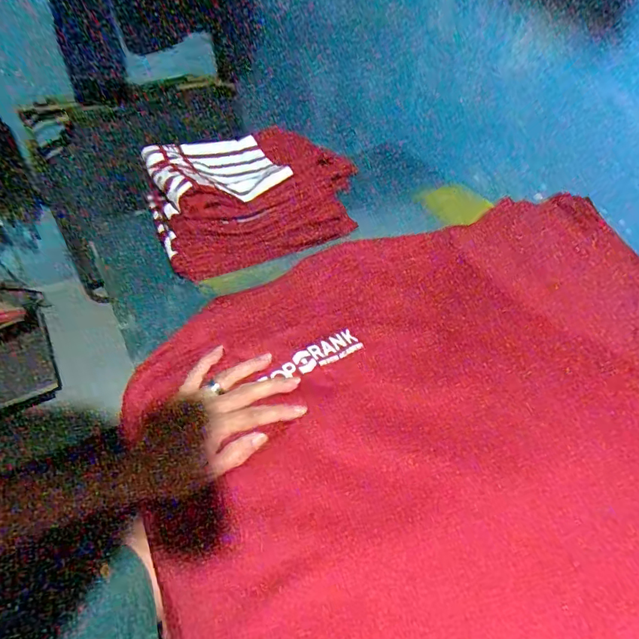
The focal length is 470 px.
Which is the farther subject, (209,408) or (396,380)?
(396,380)

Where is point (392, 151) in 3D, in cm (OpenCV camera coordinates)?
(10.6, -24.5, 69.1)

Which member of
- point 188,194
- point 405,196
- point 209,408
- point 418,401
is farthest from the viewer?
point 405,196

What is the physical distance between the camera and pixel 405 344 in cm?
58.3

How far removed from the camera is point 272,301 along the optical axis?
2.192ft

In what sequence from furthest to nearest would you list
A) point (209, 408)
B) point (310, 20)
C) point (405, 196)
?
point (405, 196) → point (209, 408) → point (310, 20)

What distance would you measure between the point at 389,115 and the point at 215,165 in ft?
1.234

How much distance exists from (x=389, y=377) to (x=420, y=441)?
84mm

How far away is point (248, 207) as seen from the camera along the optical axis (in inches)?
28.54

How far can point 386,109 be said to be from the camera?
58.7 centimetres

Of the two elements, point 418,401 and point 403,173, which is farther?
point 403,173

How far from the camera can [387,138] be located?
2.159ft

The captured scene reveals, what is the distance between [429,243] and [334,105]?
23.7 cm

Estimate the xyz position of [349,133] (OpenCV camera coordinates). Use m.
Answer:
(0.040, -0.249, 0.636)

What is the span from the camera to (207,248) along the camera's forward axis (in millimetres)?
768

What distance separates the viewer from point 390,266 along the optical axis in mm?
666

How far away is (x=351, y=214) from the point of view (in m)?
0.832

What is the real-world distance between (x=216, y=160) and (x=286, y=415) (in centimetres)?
54.5

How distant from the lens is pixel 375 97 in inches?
21.69

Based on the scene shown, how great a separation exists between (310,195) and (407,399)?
1.218ft

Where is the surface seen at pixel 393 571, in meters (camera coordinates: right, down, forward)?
(0.083, 0.284, 0.535)

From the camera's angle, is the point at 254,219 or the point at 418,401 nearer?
the point at 418,401

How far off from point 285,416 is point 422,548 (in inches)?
8.72
